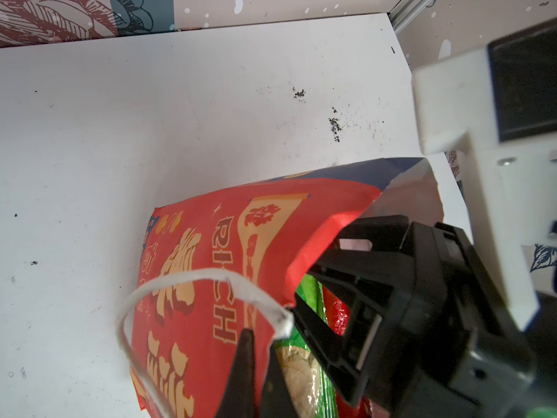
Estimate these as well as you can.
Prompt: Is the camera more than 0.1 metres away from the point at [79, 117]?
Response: Yes

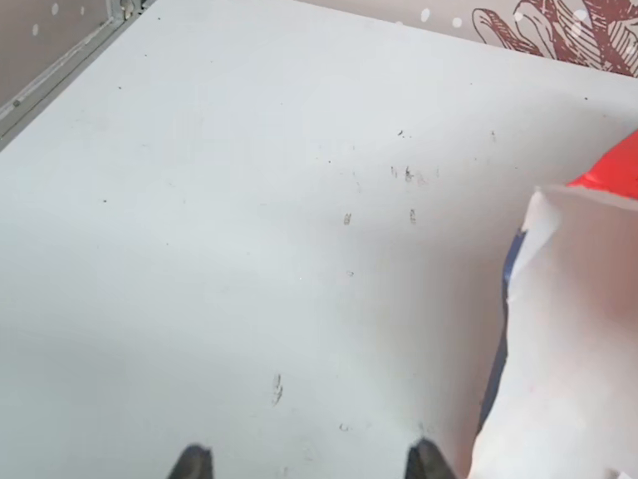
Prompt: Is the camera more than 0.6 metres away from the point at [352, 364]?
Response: No

